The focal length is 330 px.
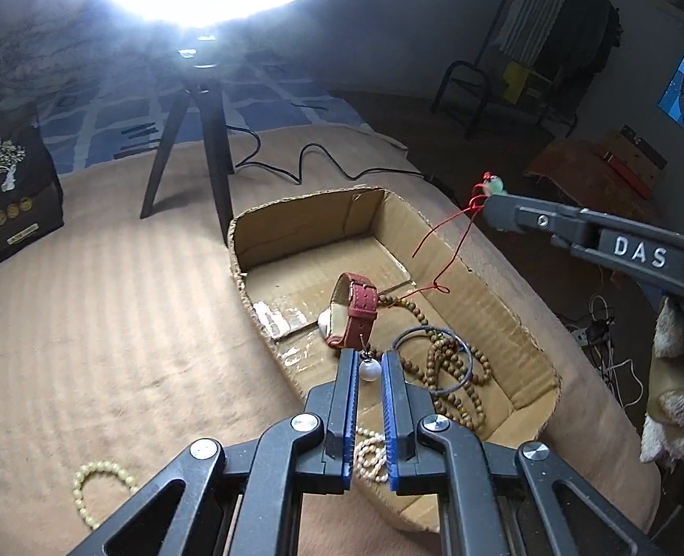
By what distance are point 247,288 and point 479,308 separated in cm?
20.5

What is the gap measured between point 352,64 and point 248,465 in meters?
1.92

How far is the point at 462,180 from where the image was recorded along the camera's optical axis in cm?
128.8

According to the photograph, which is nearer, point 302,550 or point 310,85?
point 302,550

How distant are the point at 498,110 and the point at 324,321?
8.859 feet

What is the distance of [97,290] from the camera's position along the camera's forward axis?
24.3 centimetres

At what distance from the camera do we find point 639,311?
103.3 centimetres

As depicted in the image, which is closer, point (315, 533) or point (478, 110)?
point (315, 533)

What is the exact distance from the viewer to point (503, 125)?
82.36 inches

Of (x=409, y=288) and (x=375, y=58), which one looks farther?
(x=375, y=58)

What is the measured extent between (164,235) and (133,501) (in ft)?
1.00

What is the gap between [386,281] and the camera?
1.041ft

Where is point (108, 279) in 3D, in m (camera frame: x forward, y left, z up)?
(0.254, 0.225, -0.002)

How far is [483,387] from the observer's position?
0.26 m

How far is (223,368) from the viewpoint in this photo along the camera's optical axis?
23.3 centimetres

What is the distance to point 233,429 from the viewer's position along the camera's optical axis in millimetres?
204

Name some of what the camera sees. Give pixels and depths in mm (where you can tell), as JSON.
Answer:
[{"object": "tripod", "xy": [216, 154], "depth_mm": 267}, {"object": "brown wooden bead string", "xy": [443, 366]}, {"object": "pale pearl strand", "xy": [373, 453]}, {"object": "open cardboard box", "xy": [499, 313], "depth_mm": 255}, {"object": "red cord", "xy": [455, 252]}, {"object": "cream bead bracelet", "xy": [97, 482]}]

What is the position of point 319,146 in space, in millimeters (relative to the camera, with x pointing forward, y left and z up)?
(469, 36, 200)
